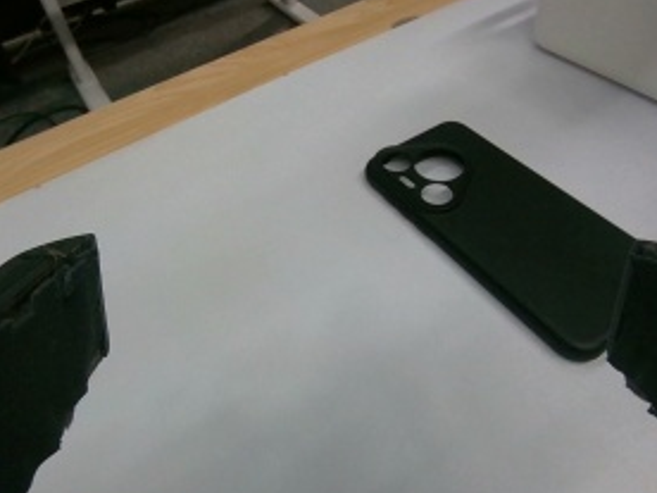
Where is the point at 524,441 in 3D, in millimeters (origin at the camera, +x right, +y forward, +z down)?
(79, 213, 79)

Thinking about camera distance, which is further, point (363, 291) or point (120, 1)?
point (120, 1)

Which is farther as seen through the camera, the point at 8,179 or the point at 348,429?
the point at 8,179

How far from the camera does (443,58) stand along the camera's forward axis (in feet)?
1.323

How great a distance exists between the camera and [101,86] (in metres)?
1.606

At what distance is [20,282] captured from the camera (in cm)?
7.0

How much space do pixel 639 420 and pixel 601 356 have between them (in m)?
0.030

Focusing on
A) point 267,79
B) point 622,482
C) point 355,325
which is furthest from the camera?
point 267,79

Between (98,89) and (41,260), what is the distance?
5.508 feet

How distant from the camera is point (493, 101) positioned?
362 mm

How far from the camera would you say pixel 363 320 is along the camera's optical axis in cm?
25.4

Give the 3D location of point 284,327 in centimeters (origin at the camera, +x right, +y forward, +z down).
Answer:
(-2.2, 25.5, 4.0)

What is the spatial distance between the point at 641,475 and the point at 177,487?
0.596ft

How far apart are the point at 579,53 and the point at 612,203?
139 mm

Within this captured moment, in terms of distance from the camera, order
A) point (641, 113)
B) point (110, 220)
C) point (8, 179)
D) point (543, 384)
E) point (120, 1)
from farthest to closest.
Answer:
1. point (120, 1)
2. point (8, 179)
3. point (641, 113)
4. point (110, 220)
5. point (543, 384)

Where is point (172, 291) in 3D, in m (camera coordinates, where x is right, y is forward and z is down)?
(-0.083, 0.273, 0.024)

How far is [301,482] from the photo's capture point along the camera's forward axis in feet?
0.681

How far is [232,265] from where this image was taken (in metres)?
0.282

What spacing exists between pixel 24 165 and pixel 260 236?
0.720ft

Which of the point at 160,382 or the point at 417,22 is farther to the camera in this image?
the point at 417,22

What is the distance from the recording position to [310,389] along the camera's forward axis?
23.3 centimetres

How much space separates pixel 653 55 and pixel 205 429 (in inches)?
13.50

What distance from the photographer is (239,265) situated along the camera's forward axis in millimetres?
282
